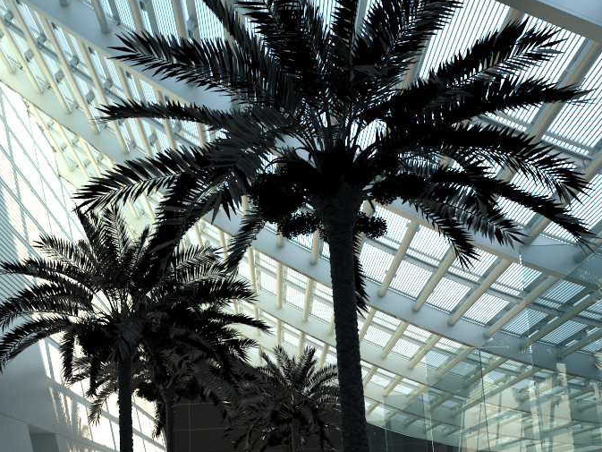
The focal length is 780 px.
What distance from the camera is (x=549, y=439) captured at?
4.04 m

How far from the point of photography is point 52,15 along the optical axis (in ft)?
50.1

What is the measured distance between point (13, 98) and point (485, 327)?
14.8 m

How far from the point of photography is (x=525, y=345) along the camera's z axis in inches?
229

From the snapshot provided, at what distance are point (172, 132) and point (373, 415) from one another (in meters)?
22.9

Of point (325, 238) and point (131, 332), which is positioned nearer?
point (325, 238)

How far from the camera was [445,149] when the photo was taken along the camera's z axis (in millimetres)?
7072

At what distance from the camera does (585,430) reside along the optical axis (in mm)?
4068

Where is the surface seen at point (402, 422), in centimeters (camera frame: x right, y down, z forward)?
(129, 247, 961)

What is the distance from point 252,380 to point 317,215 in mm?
11448

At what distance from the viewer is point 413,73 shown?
1103 cm

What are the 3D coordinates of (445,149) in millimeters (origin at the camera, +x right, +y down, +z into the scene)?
(1269, -653, 7092)

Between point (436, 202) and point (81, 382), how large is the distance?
14396 millimetres

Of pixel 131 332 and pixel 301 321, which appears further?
pixel 301 321

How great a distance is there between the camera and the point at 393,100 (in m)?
8.21

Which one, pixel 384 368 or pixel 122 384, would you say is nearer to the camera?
pixel 122 384

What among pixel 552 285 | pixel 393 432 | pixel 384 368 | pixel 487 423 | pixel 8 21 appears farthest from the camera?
pixel 384 368

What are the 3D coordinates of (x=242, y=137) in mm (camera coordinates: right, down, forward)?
(-485, -720, 6694)

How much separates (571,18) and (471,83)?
4.20 ft

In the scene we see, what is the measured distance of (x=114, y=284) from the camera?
13.1 metres

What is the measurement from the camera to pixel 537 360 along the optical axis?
13.8 feet

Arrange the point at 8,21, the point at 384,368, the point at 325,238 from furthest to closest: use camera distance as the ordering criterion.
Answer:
the point at 384,368, the point at 8,21, the point at 325,238

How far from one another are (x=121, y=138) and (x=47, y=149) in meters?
7.46
